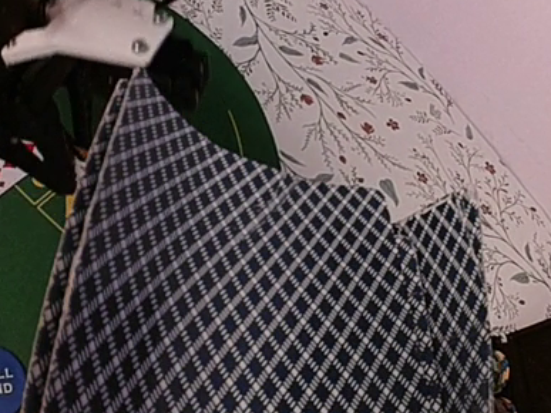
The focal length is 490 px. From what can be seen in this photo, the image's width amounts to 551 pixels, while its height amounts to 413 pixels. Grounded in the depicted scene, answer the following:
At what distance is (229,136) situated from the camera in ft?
1.425

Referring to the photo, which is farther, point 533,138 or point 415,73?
point 415,73

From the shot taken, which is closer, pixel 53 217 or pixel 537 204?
pixel 53 217

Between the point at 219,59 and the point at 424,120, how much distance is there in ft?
0.849

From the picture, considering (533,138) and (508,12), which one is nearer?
(508,12)

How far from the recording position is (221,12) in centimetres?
53.3

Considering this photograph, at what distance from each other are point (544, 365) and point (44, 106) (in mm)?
400

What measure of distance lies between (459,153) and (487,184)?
5.2 cm

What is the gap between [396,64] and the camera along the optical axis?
23.90 inches

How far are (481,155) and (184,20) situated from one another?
396 mm

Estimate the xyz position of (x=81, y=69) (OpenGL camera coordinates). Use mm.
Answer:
(-104, 70, -237)

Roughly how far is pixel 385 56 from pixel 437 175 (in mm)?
193

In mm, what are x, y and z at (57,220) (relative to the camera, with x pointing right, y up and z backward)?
(-160, -13, -334)

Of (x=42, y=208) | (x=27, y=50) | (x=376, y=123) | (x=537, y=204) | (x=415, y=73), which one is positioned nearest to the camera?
(x=27, y=50)

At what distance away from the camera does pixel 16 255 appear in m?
0.308

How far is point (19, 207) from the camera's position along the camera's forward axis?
0.326 meters

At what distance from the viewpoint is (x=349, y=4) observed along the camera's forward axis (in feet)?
2.133

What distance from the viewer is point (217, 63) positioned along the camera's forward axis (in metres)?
0.482

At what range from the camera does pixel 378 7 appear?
0.656m

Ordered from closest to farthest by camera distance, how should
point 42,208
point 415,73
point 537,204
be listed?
1. point 42,208
2. point 537,204
3. point 415,73

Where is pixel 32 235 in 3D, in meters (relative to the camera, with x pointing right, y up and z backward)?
(-0.175, -0.024, -0.320)

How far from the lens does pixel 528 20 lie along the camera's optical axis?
49.3 cm

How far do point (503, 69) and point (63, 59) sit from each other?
20.54 inches
